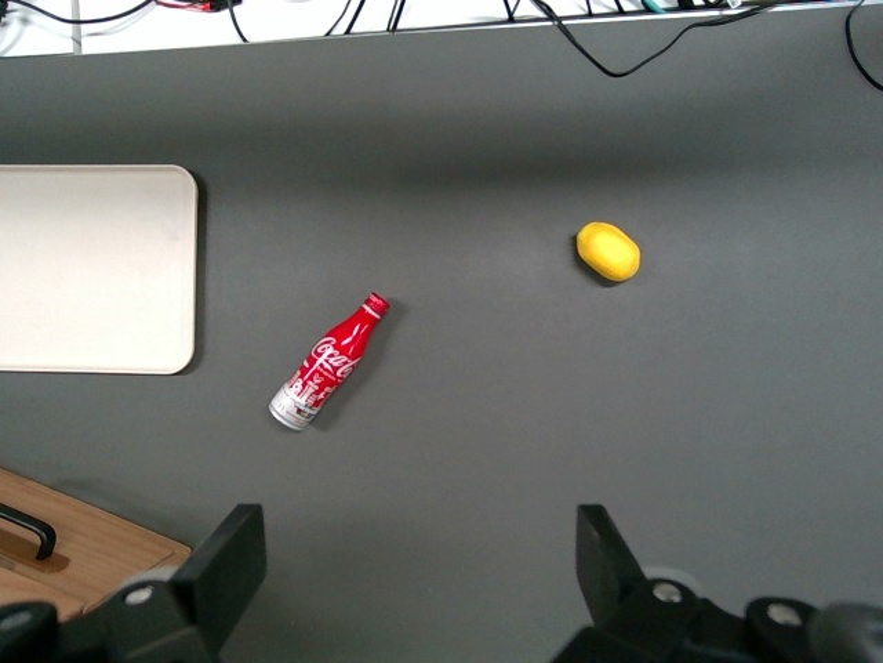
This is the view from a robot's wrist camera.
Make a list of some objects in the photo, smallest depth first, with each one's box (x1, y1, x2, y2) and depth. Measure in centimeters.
- wooden box: [0, 470, 190, 620], 59.6 cm
- yellow lemon: [577, 221, 640, 282], 63.6 cm
- red coca-cola bottle: [269, 293, 389, 431], 64.5 cm
- white tray: [0, 166, 197, 374], 69.3 cm

